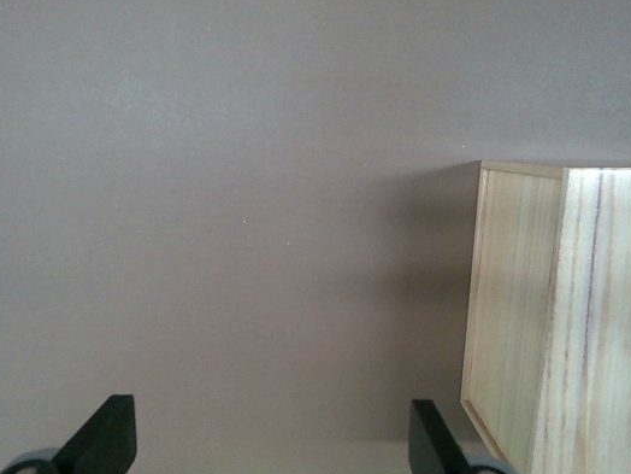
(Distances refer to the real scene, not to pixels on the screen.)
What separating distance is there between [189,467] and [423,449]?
26.17 inches

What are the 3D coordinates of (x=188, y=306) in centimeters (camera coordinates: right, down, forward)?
(-17.7, 9.7, 64.4)

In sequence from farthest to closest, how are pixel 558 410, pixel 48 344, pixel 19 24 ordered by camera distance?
pixel 48 344, pixel 19 24, pixel 558 410

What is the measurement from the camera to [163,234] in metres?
0.624

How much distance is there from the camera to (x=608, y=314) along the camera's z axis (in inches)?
16.91

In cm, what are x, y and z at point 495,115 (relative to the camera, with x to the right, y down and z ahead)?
(22.8, -15.4, 60.1)

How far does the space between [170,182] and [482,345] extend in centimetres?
46.2

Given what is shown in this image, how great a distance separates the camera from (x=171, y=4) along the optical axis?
0.570m

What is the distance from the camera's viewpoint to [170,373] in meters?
0.662

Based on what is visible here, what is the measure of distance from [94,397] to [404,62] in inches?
24.91

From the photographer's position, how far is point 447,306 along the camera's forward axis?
0.648 meters

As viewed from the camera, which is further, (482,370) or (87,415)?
(87,415)

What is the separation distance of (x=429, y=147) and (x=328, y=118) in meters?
0.135

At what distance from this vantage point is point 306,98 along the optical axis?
23.37 inches

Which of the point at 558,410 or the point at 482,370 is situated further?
the point at 482,370

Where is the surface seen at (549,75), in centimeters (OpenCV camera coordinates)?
(29.2, -20.1, 59.3)

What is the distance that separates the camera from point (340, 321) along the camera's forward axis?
65.0cm

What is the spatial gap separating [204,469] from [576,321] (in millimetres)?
558

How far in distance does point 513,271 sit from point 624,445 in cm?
19.6

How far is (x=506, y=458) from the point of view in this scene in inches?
20.82

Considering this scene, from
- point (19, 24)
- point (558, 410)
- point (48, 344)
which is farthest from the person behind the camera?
point (48, 344)

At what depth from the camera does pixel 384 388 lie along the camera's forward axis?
0.671 metres
